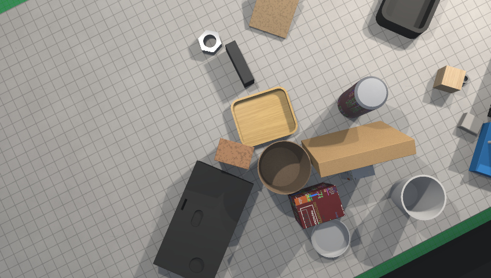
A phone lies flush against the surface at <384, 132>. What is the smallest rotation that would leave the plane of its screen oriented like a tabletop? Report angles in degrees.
71
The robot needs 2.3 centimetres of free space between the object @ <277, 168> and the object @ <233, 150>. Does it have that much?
No
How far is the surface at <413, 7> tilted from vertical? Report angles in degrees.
90
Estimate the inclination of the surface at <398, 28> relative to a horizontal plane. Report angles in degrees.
90
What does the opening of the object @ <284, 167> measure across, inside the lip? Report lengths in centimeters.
8.5
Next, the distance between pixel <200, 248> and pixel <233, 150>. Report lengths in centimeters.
18.8
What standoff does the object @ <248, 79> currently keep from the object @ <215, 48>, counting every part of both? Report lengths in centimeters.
1.1
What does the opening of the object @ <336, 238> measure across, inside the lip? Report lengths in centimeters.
6.7
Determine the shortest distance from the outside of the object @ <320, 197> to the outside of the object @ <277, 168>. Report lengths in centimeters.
0.7
